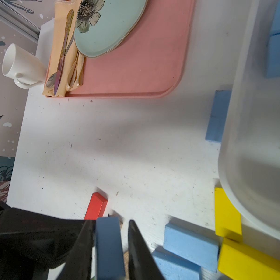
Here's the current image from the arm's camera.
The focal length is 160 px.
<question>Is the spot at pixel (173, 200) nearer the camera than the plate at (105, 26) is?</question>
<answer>Yep</answer>
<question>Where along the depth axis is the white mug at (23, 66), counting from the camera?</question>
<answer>35.6cm</answer>
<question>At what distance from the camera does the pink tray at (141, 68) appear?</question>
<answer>28.6cm</answer>
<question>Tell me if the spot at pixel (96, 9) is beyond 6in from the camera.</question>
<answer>Yep</answer>
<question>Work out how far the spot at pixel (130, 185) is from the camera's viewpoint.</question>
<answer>27.0cm</answer>
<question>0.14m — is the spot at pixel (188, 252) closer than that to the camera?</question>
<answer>Nope</answer>
